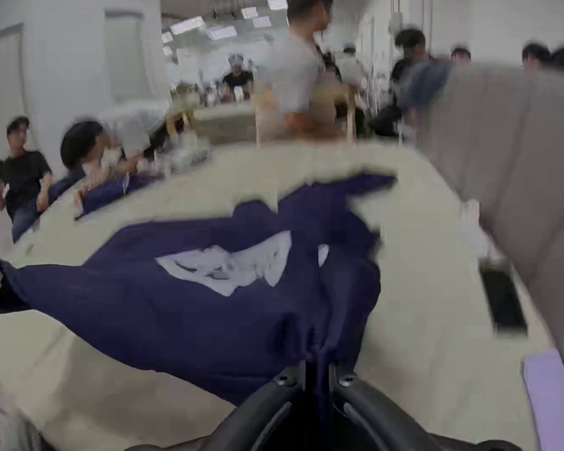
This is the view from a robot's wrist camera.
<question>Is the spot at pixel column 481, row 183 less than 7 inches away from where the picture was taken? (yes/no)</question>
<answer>No</answer>
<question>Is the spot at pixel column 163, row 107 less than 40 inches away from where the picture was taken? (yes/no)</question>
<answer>No</answer>
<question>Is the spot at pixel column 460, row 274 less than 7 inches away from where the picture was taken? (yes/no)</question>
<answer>No</answer>
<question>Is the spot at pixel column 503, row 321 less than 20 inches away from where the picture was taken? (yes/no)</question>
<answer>Yes</answer>
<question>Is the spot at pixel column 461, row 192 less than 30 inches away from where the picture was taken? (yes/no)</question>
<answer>Yes</answer>
